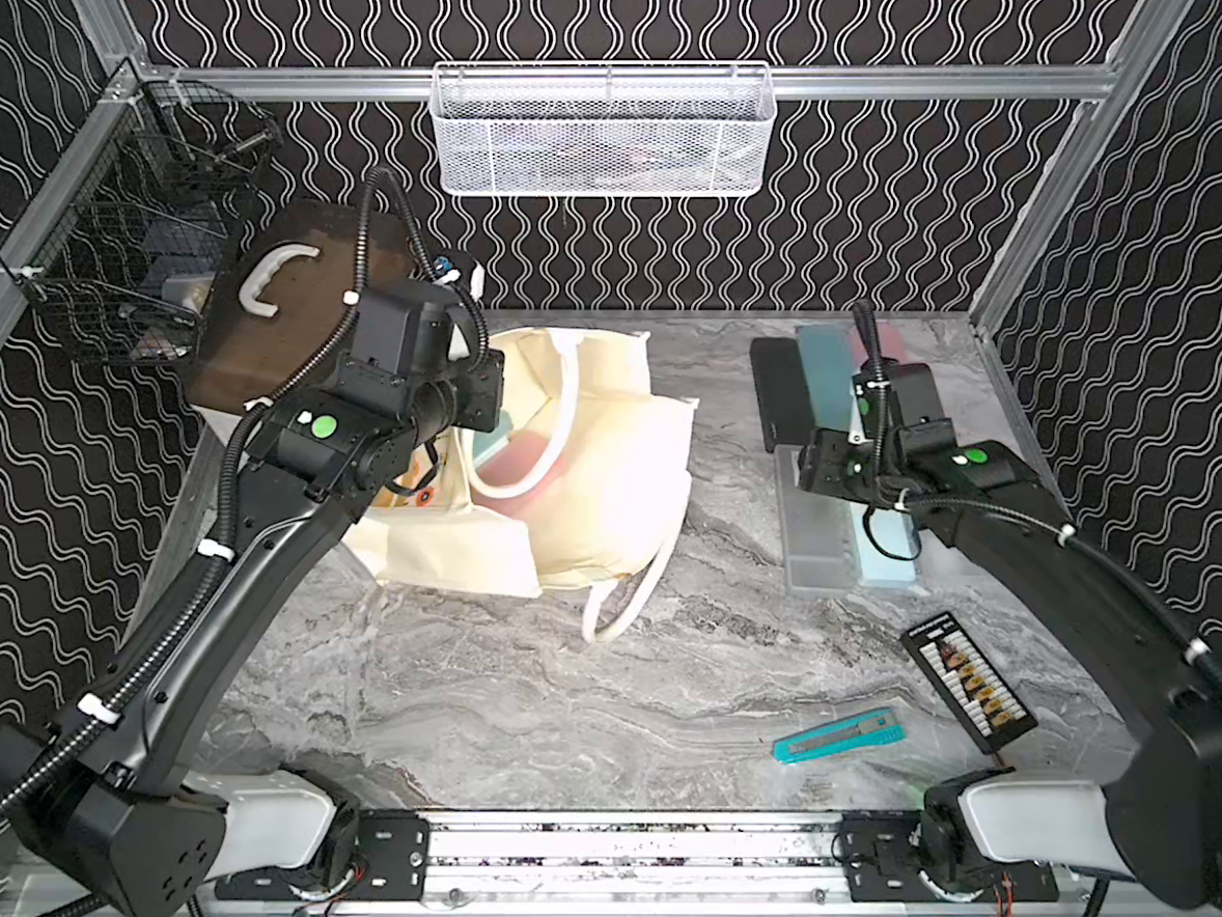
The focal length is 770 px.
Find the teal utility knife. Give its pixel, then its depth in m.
(854, 731), 0.831 m
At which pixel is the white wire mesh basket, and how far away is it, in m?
(491, 128), 0.864 m
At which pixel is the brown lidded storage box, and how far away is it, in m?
(294, 274), 1.013 m
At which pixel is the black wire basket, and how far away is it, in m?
(134, 261), 0.947 m
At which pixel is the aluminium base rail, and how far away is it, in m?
(508, 853), 0.768 m
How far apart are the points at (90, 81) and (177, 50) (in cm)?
10.8
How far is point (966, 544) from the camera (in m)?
0.57
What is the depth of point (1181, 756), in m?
0.41
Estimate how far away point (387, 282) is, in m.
0.54
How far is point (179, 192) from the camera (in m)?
0.94
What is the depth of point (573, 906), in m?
0.75
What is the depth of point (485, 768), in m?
0.82
